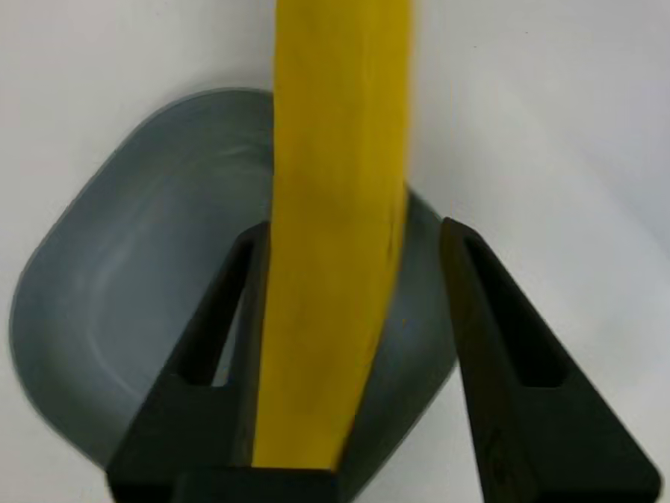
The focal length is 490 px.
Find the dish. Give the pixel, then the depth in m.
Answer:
(127,267), 0.179 m

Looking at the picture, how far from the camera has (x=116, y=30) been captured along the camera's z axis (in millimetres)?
182

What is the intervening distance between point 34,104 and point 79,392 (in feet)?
0.361

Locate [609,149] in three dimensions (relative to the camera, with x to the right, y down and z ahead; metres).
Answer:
(0.111, -0.041, 0.202)

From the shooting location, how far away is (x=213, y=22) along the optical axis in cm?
18.6

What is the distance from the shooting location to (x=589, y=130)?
0.661ft

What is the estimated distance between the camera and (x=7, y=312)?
0.175 metres

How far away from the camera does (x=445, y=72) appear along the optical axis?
0.641ft

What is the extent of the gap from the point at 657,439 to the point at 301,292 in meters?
0.163

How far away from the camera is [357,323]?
0.500 ft

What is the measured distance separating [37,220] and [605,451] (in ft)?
0.620

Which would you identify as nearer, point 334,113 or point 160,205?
point 334,113

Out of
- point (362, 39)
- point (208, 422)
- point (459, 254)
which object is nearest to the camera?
point (208, 422)

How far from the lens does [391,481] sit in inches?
7.42

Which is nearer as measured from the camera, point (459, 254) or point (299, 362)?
point (459, 254)

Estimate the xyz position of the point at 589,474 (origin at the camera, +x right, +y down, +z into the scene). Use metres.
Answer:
(0.037, 0.033, 0.072)

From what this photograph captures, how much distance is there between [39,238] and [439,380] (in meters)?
0.162

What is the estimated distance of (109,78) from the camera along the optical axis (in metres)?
0.181

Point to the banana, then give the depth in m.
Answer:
(336,133), 0.148 m
